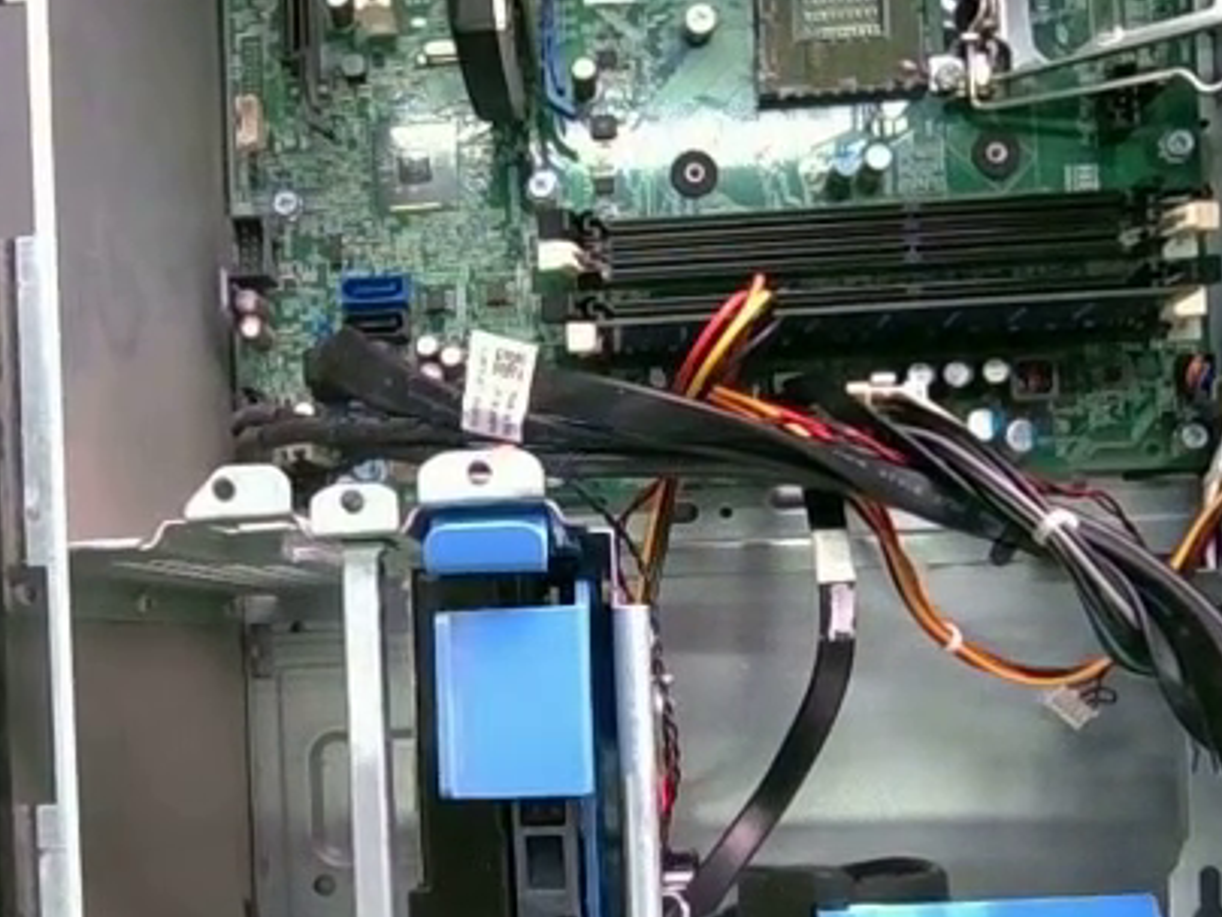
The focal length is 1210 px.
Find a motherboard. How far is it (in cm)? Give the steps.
Position in the image: (539, 122)
Opposite edges: (231, 189), (1205, 189)
Size in the image = 1205 − 231 = 974 px
True size ≈ 24.2 cm
Depth = focal length × true size / size in the image = 1210 × 24.2 / 974 = 30.1 cm
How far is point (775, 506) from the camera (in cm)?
31.0
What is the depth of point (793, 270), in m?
0.294
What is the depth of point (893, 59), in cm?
29.7
